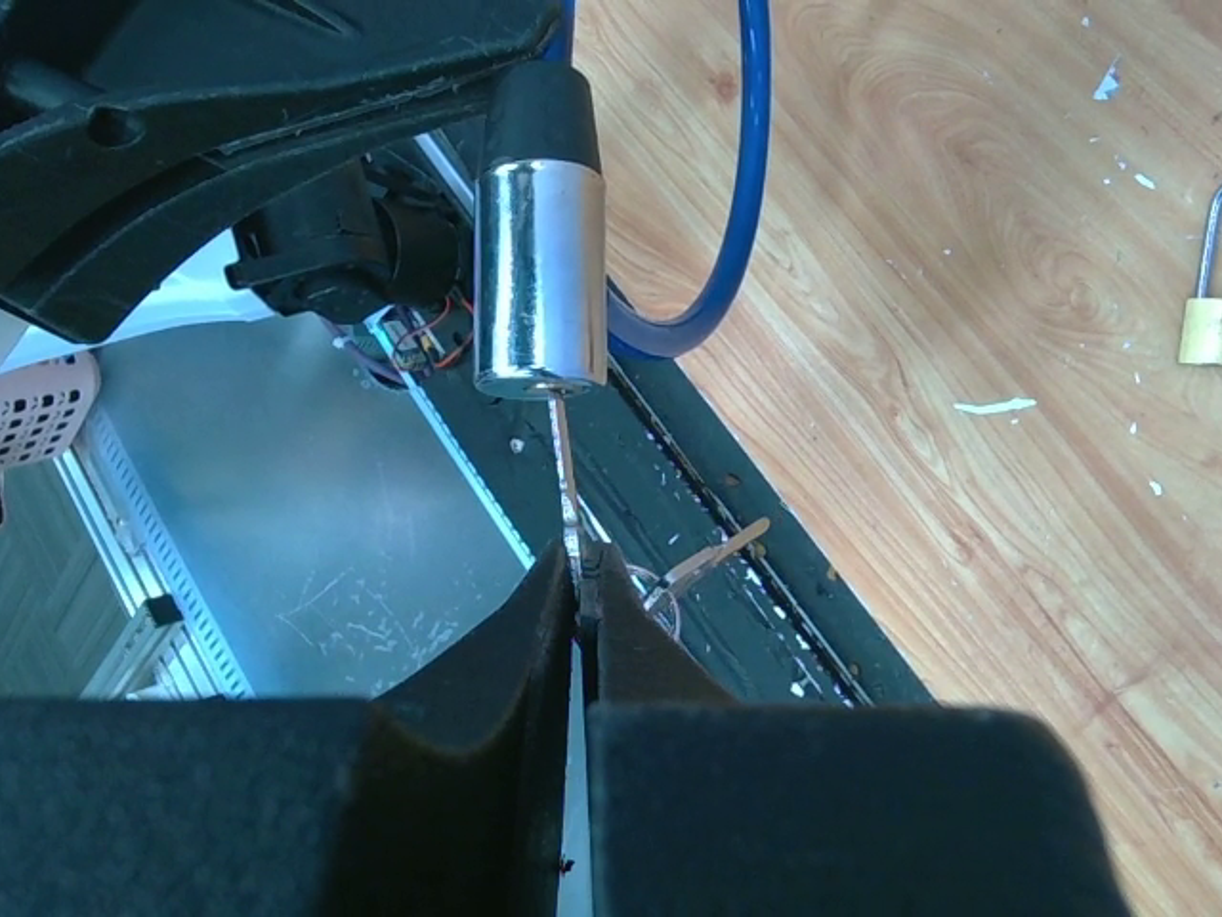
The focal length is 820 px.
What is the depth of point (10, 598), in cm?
309.7
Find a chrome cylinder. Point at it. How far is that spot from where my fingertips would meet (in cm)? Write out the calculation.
Where the fingertips would meet: pixel (585, 562), depth ≈ 14.9 cm
Chrome cylinder: pixel (539, 195), depth ≈ 14.4 cm
Ahead = object depth - fingertip depth = 14.4 - 14.9 = -0.5 cm
Right of the fingertips ≈ -0.8 cm
Down from the fingertips ≈ -6.5 cm
Distance = √(ahead² + right² + down²) = √((-0.5)² + (-0.8)² + (-6.5)²) = 6.6 cm
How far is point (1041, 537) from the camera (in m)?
0.37
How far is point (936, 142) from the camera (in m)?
0.37
